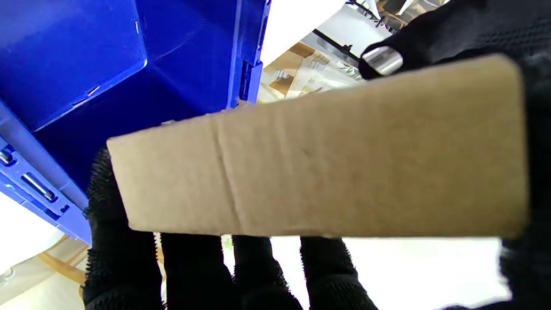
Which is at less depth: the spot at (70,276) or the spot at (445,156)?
The spot at (445,156)

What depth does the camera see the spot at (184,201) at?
About 8.1 cm

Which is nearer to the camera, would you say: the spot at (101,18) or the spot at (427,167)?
The spot at (427,167)

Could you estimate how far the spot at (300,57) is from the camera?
About 125.4 cm

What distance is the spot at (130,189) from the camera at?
About 8.9 cm

